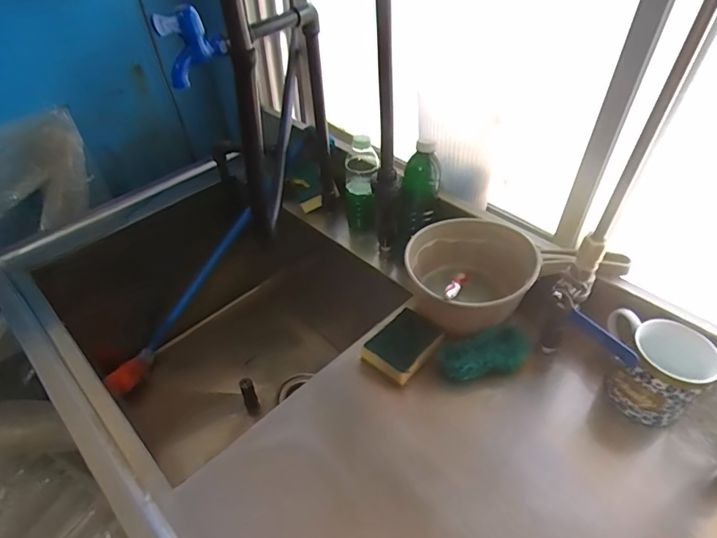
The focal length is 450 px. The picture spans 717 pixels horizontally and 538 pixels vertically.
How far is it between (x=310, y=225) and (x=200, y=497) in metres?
0.482

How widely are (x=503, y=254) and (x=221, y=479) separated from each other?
488 mm

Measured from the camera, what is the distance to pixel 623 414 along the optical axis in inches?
22.06

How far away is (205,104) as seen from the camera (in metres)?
0.946

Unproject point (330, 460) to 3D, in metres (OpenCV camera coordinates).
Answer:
(-0.033, 0.229, 0.544)

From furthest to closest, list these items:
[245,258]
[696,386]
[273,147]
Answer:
[245,258]
[273,147]
[696,386]

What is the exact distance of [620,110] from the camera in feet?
1.870

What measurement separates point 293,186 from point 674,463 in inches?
27.98

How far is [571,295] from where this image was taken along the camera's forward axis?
20.74 inches

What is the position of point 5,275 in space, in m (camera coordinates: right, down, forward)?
(-0.590, 0.012, 0.757)

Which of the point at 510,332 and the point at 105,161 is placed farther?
the point at 105,161

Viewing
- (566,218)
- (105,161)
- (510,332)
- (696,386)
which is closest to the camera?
(696,386)

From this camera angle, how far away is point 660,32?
510 millimetres

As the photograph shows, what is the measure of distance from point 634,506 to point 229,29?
30.88 inches

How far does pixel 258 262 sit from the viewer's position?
956 millimetres

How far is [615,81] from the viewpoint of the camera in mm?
552

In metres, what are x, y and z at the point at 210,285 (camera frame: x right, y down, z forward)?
(-0.315, 0.035, 0.968)

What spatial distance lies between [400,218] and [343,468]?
380 mm

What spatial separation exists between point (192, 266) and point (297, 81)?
42.9cm

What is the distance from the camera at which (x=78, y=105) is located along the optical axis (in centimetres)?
87.1

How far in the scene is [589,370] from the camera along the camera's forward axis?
0.646 metres

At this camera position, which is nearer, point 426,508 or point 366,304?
point 426,508

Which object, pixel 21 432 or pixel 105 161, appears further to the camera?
pixel 105 161
